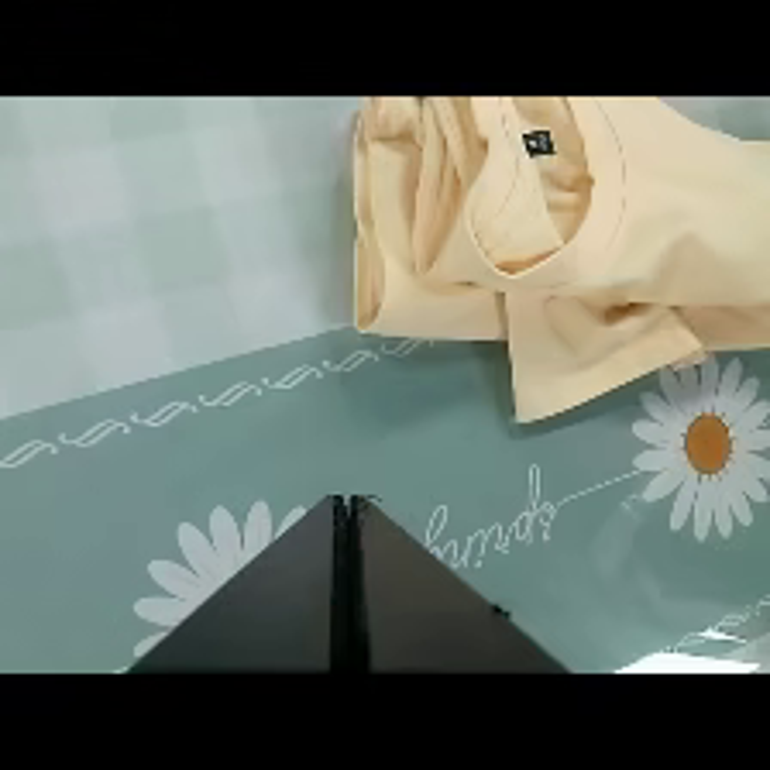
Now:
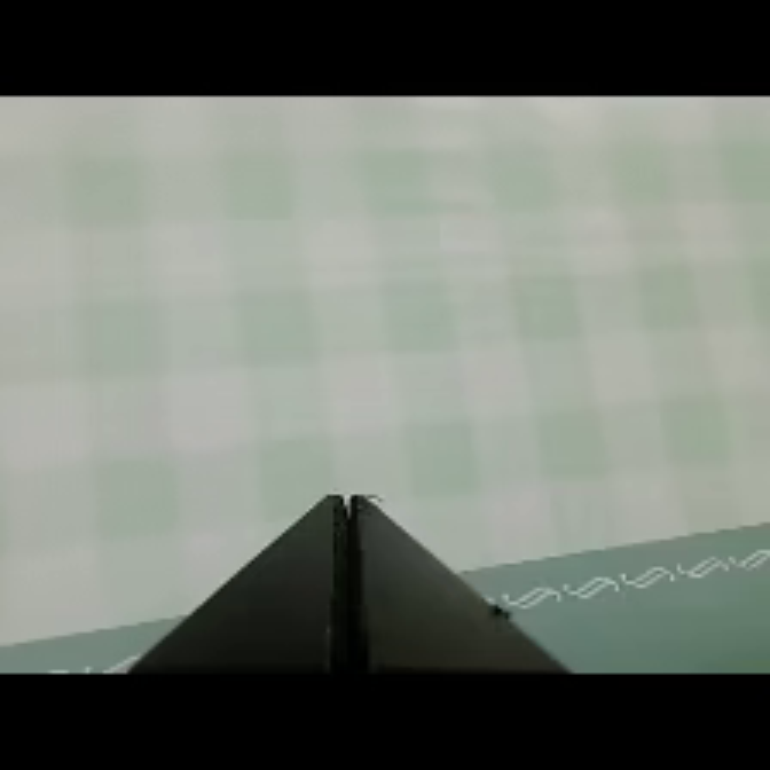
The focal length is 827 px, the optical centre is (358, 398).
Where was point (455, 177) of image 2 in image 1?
out of view
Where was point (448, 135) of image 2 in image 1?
out of view
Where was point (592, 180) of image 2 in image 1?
out of view
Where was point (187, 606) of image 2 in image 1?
out of view
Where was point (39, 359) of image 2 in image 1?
out of view
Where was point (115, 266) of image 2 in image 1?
out of view
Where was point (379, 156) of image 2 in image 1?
out of view
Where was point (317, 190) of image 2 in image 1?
out of view
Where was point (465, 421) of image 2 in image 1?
[205, 209]
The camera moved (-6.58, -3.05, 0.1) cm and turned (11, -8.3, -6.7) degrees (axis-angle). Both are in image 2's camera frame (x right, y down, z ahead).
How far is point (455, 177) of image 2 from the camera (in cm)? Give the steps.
Same point in image 1: out of view, so can't triangulate
Depth ≈ 46.7 cm
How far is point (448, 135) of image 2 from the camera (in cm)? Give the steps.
Same point in image 1: out of view, so can't triangulate
Depth ≈ 47.1 cm
